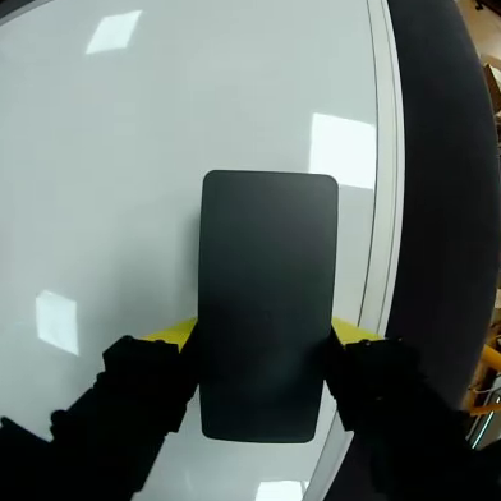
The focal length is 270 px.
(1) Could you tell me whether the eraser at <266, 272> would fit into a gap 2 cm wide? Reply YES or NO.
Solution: NO
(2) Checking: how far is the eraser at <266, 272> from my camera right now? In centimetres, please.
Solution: About 9 cm
